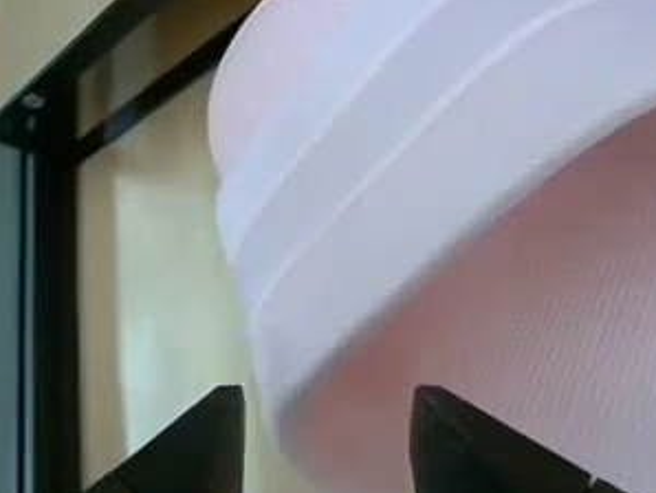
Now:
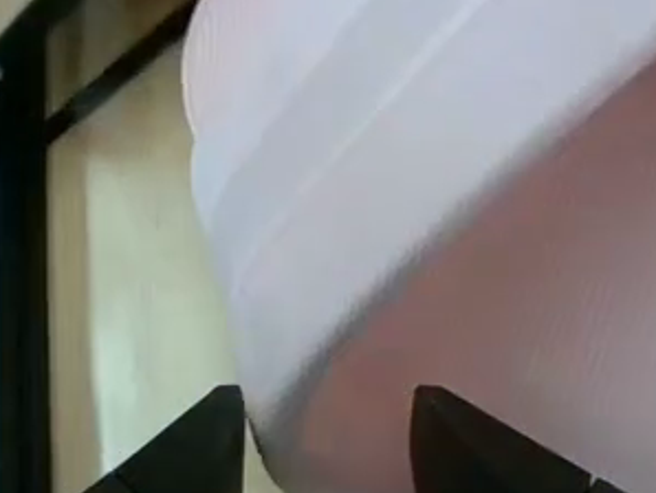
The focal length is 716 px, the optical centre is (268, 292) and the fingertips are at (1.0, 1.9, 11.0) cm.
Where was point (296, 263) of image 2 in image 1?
[307, 294]
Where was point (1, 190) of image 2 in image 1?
[37, 205]
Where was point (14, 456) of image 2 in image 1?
[50, 442]
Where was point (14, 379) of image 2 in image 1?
[49, 375]
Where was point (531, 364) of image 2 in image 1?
[520, 365]
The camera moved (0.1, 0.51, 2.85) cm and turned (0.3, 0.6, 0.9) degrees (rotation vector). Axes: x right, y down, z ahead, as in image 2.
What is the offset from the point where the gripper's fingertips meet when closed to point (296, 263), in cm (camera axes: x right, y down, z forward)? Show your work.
In image 1: (307, 294)
Lens distortion: small
Without the rotation = (307, 294) rotated by (-0.3, -0.6, -0.9) degrees = (300, 297)
Parallax in y = 297 − 263 = 34 px
Pixels from centre = 297 − 292 = 5 px
Depth = (focal length × move down − pixels from centre × move ahead) / parallax = (716 × 0.51 − 5 × 2.85) / 34 = (365.16 − 14.25) / 34 = 350.91 / 34 = 10.3 cm
Right of the camera = (x − centre x) × depth / focal length = (296 − 268) × 10.3 / 716 = 0.4 cm
Down from the camera = (y − centre y) × depth / focal length = (263 − 292) × 10.3 / 716 = -0.4 cm
From the fingertips = (right, down, depth) − fingertips = (0.4, -0.4, 10.3) − (1.0, 1.9, 11.0) = (-0.6, -2.3, -0.7) cm
Between the fingers? no
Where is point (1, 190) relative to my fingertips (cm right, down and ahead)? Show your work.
In image 1: (37, 205)
Lens distortion: small
Without the rotation = (37, 205) rotated by (-0.3, -0.6, -0.9) degrees = (28, 212)
Parallax in x = 28 − 1 = 27 px
Pixels from centre = 28 − 268 = -240 px
Depth = (focal length × move right − pixels from centre × move ahead) / parallax = (716 × 0.1 − (-240) × 2.85) / 27 = (71.6 − (-684)) / 27 = 755.6 / 27 = 28.0 cm
Right of the camera = (x − centre x) × depth / focal length = (1 − 268) × 28.0 / 716 = -10.4 cm
Down from the camera = (y − centre y) × depth / focal length = (190 − 292) × 28.0 / 716 = -4.0 cm
From the fingertips = (right, down, depth) − fingertips = (-10.4, -4.0, 28.0) − (1.0, 1.9, 11.0) = (-11.4, -5.9, 17.0) cm
Between the fingers? no
